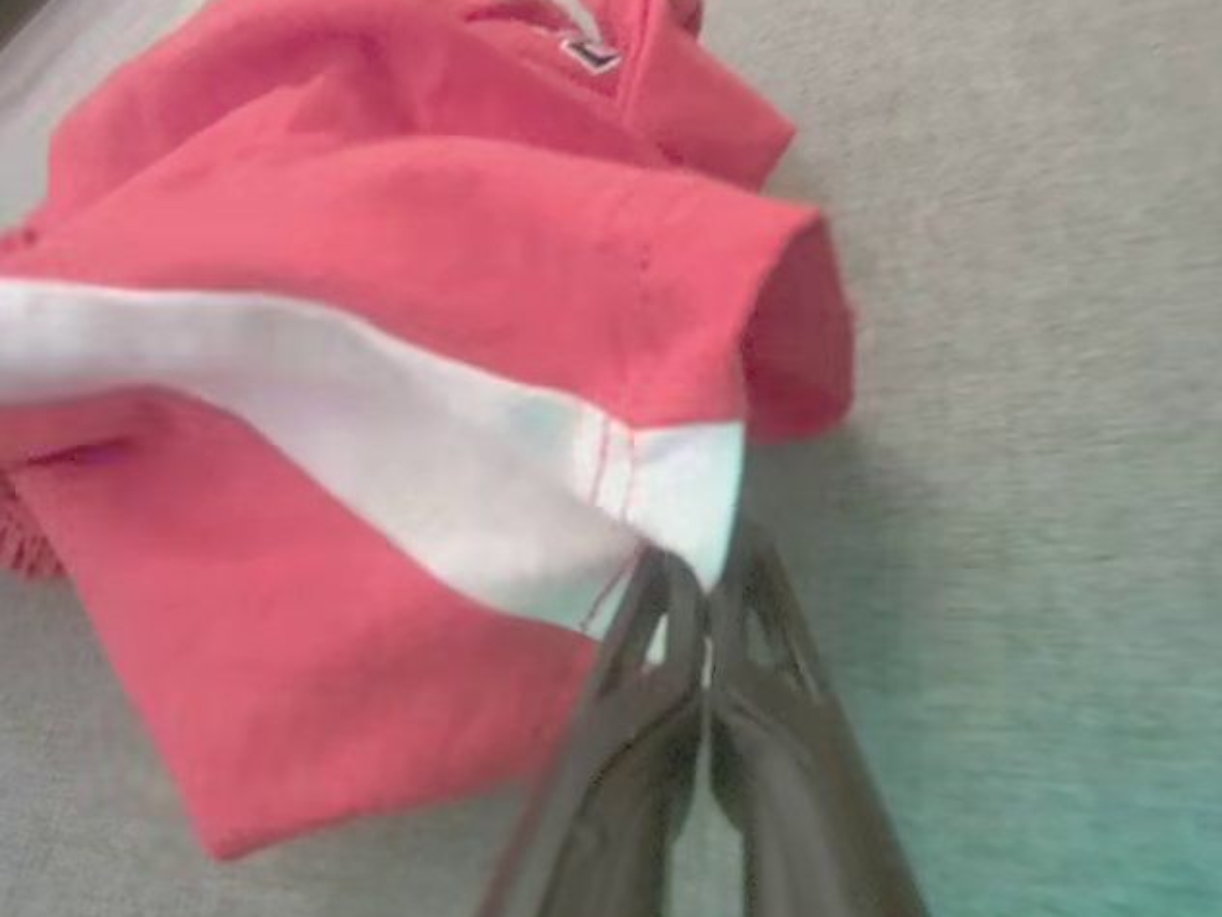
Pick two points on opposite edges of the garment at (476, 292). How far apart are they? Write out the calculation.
Actual size ≈ 12.9 cm
Opposite edges: (83, 598), (743, 85)
Apparent size = sqrt((743 - 83)^2 + (598 - 85)^2) = 836 px
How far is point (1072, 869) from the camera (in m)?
0.109
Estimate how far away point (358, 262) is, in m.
0.110
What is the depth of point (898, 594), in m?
0.133
